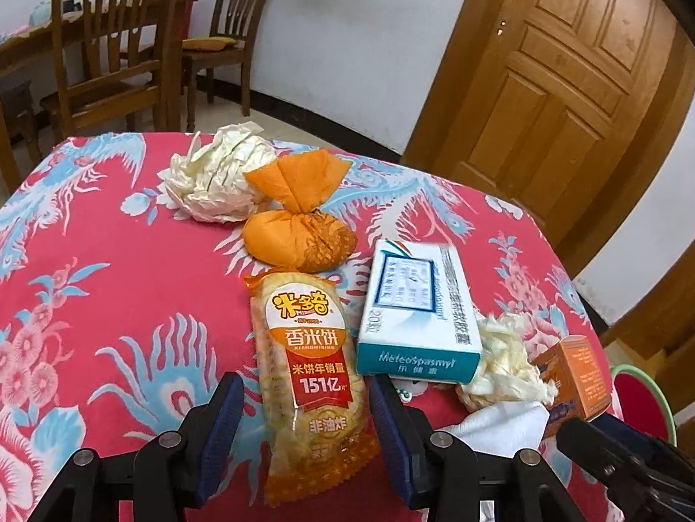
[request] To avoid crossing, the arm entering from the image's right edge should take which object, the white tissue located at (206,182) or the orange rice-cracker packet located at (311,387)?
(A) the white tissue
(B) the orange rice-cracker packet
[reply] (B) the orange rice-cracker packet
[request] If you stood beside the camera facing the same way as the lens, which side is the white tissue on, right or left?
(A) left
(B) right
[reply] (A) left
